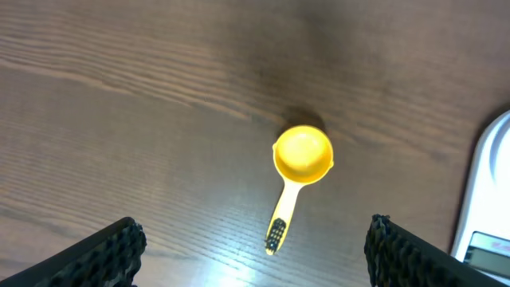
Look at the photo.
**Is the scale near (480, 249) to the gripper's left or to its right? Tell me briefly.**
Confirmed: right.

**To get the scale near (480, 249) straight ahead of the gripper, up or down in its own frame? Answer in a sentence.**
The gripper should go down.

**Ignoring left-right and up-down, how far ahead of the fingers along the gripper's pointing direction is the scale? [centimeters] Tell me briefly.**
About 12.8 cm along the axis.

